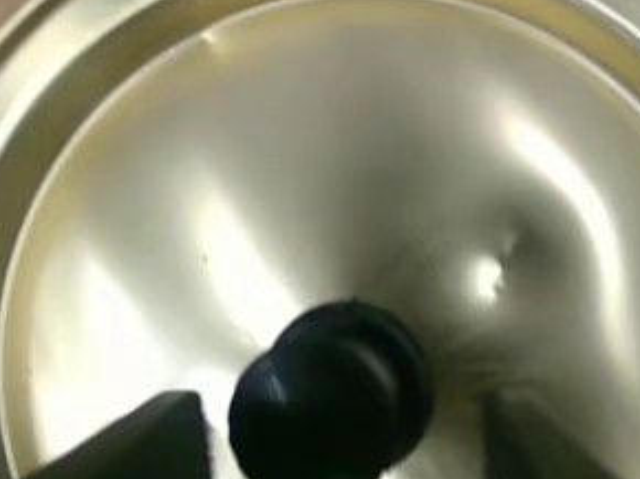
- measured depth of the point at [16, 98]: 15.7cm
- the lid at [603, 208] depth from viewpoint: 14.0cm
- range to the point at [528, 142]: 14.3cm
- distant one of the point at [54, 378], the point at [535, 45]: The point at [54, 378]
